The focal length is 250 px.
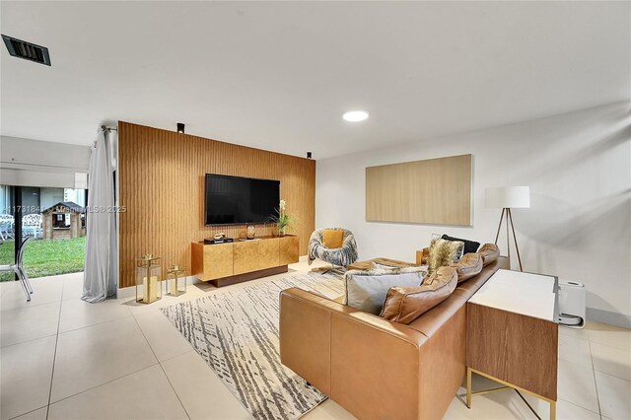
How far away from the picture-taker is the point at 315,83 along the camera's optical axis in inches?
91.6

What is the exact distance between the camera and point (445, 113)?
10.1 ft

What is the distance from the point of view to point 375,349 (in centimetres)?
128

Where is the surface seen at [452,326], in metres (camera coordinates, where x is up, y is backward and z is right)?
(-0.67, -1.46, 0.78)

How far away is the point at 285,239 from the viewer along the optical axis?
485 centimetres

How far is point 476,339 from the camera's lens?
1.65 metres

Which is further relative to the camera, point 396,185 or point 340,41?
point 396,185

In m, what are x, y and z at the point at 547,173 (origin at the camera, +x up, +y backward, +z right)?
(0.47, -3.21, 2.94)

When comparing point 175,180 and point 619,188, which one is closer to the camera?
point 619,188

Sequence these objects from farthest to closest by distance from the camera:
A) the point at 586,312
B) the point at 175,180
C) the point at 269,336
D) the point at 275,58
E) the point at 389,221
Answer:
1. the point at 389,221
2. the point at 175,180
3. the point at 586,312
4. the point at 269,336
5. the point at 275,58

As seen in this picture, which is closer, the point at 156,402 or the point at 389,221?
the point at 156,402

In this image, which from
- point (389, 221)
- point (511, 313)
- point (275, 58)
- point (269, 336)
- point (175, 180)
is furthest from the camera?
point (389, 221)

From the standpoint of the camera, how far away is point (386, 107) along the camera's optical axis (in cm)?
291

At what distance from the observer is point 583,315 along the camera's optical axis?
8.98 ft

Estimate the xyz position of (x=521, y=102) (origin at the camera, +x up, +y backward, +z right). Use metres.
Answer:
(1.17, -2.75, 2.23)

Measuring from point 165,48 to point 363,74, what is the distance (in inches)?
60.4

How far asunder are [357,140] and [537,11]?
2906 millimetres

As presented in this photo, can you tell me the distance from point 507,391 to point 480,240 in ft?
7.79

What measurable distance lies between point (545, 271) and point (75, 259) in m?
7.73

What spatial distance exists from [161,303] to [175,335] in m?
1.06

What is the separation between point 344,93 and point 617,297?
12.3ft

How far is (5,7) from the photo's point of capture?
1.44 m

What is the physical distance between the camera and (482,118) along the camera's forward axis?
3.26 metres
